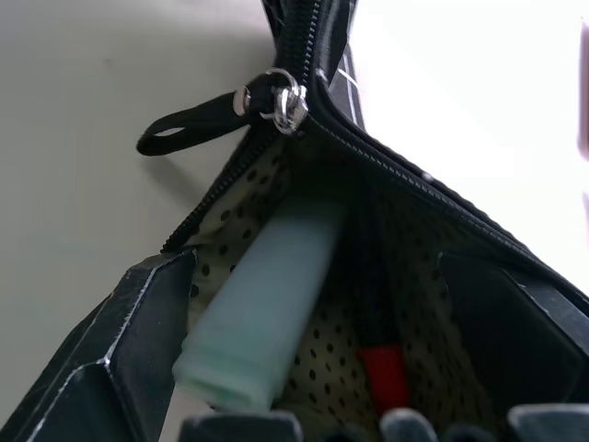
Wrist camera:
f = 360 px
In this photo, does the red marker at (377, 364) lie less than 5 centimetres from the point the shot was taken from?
Nope
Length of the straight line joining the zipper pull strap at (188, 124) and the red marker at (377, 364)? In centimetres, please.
9.4
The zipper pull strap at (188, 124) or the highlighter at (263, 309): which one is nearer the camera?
highlighter
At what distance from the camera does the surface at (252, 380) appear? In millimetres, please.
72
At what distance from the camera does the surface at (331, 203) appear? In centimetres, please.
10.5
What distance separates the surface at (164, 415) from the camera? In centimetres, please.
7.1
